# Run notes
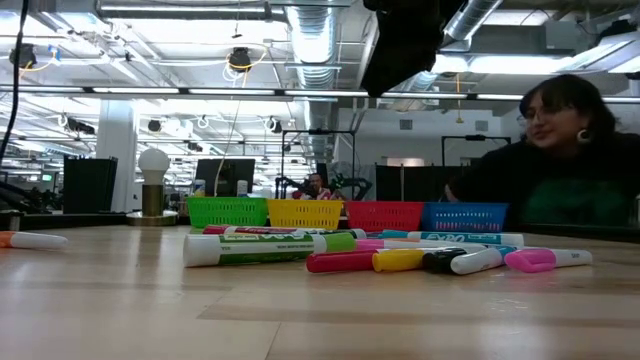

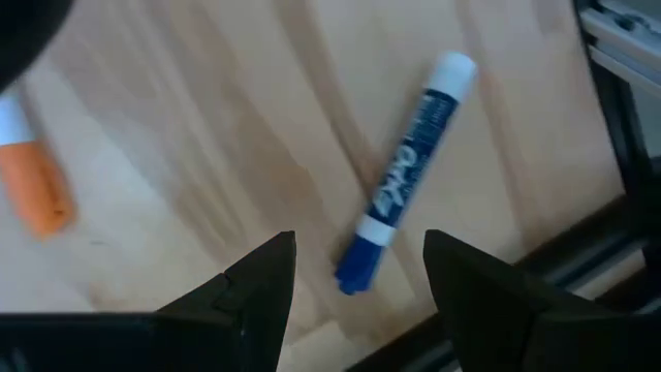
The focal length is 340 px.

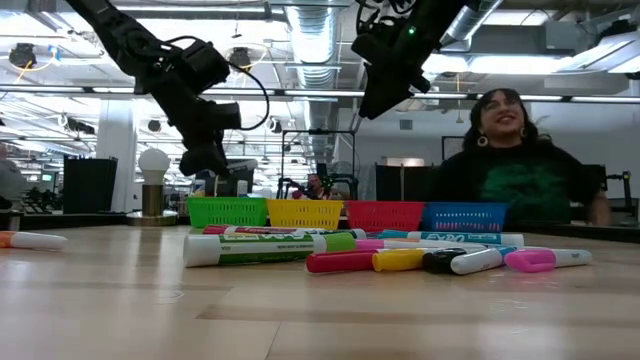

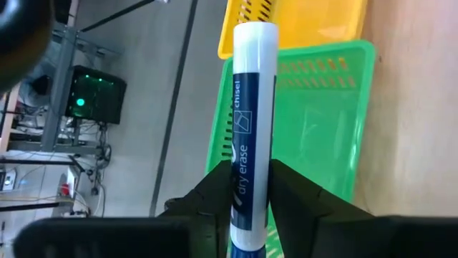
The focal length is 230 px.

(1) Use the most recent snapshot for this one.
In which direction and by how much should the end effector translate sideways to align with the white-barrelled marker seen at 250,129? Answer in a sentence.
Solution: The lateral shift required before the jaws line up with the white-barrelled marker seen at 250,129 is 0.1in to the left.
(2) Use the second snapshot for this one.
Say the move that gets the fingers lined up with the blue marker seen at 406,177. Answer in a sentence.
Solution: To face the blue marker seen at 406,177 head-on, the hand should translate 0.9in to the right and 0.3in up.
